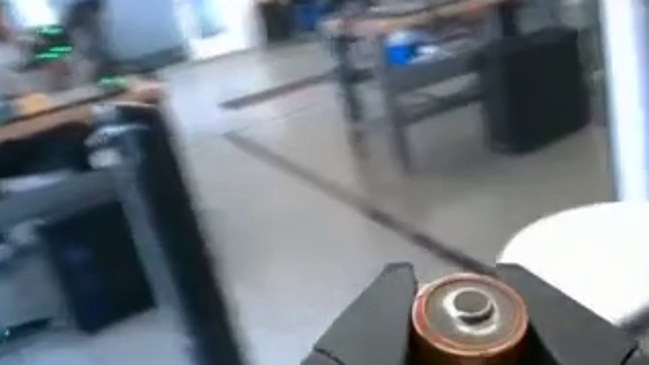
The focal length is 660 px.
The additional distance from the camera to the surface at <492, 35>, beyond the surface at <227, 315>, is 2.36m.
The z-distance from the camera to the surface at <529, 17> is 4.06m.
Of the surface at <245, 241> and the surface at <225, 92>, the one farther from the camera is the surface at <225, 92>.
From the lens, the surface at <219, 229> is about 3.64m away.
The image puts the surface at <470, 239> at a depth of 2.84m.
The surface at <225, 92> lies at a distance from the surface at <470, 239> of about 3.33m.
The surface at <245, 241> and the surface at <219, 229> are 0.29m apart.
